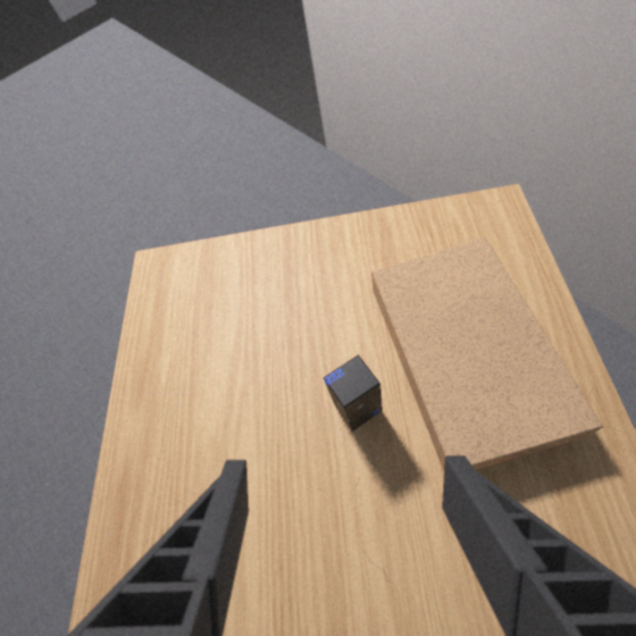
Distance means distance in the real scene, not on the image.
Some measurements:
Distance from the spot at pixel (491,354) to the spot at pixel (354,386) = 8.5 cm
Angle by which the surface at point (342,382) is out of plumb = 90°
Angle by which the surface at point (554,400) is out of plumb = 90°
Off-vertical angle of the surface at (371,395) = 1°
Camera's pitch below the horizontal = 60°
